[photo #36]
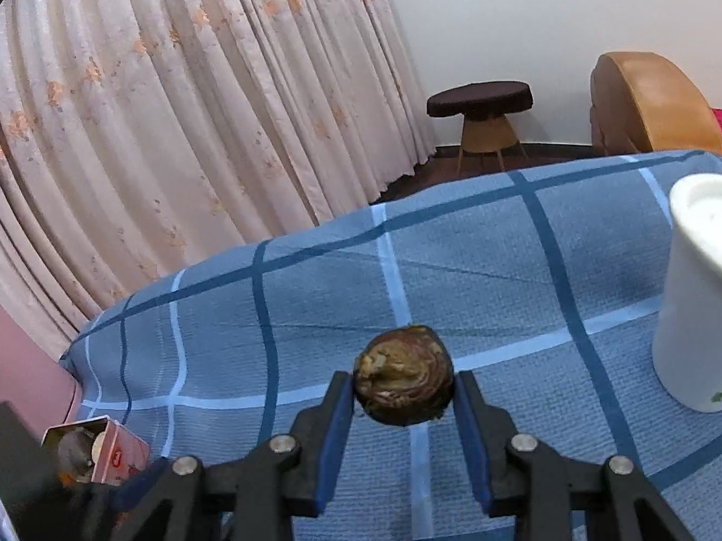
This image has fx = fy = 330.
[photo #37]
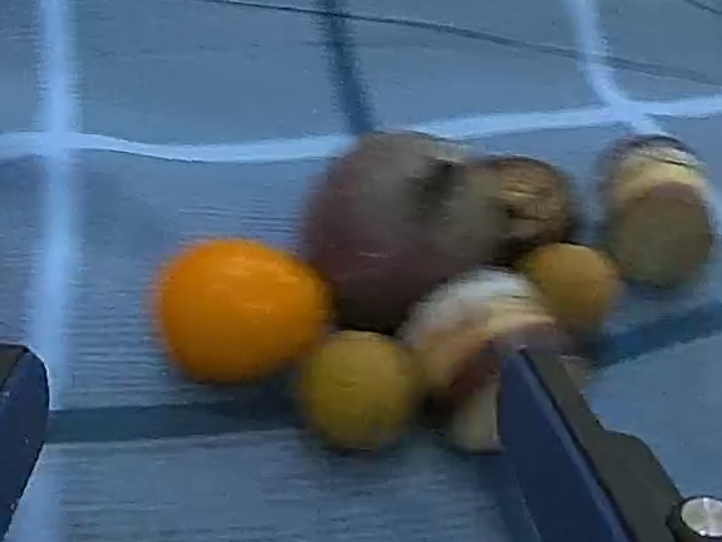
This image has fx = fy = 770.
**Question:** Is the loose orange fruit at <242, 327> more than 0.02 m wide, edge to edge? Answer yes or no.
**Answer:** yes

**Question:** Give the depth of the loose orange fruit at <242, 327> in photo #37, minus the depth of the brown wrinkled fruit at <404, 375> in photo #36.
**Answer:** 0.061 m

